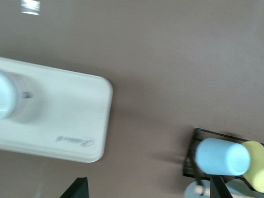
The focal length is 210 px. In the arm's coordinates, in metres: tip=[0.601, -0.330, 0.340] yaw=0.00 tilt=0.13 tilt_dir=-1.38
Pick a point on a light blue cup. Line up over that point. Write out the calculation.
Light blue cup: pixel (223, 156)
Spot straight below the gripper: (155, 96)
Error right in the picture ≈ 0.121 m
Error up in the picture ≈ -0.080 m
Picture right, in the arm's axes = (cos(yaw), sin(yaw)) = (cos(0.00), sin(0.00)) = (1.000, 0.000)
Picture up, in the arm's axes = (-sin(yaw), cos(yaw)) = (0.000, 1.000)
Move = error right × picture right + error up × picture up = 0.121 × (1.000, 0.000) + (-0.080) × (0.000, 1.000) = (0.121, -0.080) m
Target = tip + move = (0.601, -0.330) + (0.121, -0.080) = (0.722, -0.410) m
Distance to move = √(0.121² + (-0.080)²) = 0.145 m
Lined up already (within 0.02 m)? 0.145 ≥ 0.02, so no
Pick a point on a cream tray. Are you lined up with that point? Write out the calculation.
Cream tray: pixel (71, 121)
Spot straight below the gripper: (155, 96)
Error right in the picture ≈ -0.207 m
Error up in the picture ≈ -0.056 m
Picture right, in the arm's axes = (cos(yaw), sin(yaw)) = (cos(0.00), sin(0.00)) = (1.000, 0.000)
Picture up, in the arm's axes = (-sin(yaw), cos(yaw)) = (0.000, 1.000)
Move = error right × picture right + error up × picture up = -0.207 × (1.000, 0.000) + (-0.056) × (0.000, 1.000) = (-0.207, -0.056) m
Target = tip + move = (0.601, -0.330) + (-0.207, -0.056) = (0.394, -0.386) m
Distance to move = √((-0.207)² + (-0.056)²) = 0.214 m
Lined up (within 0.02 m)? 0.214 ≥ 0.02, so no
